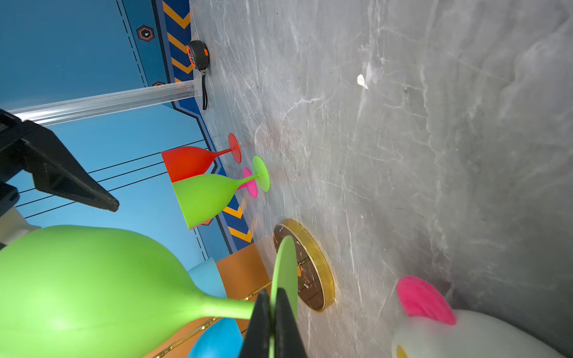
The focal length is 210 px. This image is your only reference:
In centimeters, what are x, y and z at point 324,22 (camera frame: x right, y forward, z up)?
(3.4, 19.9, 13.4)

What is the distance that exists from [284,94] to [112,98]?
2.325ft

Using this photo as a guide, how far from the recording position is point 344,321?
0.343 metres

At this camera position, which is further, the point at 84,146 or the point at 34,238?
the point at 84,146

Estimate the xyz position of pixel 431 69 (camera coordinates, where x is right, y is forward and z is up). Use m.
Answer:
(0.092, 0.144, 0.065)

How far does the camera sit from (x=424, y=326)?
0.498ft

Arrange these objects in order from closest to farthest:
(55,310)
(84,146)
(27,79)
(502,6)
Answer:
1. (55,310)
2. (502,6)
3. (27,79)
4. (84,146)

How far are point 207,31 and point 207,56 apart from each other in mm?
50

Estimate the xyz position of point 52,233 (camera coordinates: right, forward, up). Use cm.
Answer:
(-11.7, 9.9, -2.6)

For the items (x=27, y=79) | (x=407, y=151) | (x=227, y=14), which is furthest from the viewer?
(x=27, y=79)

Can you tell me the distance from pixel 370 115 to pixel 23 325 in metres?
0.237

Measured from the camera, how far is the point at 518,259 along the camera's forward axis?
0.455 feet

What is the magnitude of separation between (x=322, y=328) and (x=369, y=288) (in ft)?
0.729

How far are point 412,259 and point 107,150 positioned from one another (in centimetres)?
84.2

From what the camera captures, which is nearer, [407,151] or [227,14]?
[407,151]

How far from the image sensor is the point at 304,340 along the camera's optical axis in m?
0.550

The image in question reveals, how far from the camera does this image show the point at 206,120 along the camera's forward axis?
71.5 cm

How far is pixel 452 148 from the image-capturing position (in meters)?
0.149

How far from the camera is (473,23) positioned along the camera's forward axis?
122 millimetres

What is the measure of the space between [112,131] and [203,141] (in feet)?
0.955

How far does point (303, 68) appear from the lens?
9.51 inches

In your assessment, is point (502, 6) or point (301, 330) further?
point (301, 330)

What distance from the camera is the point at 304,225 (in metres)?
0.354
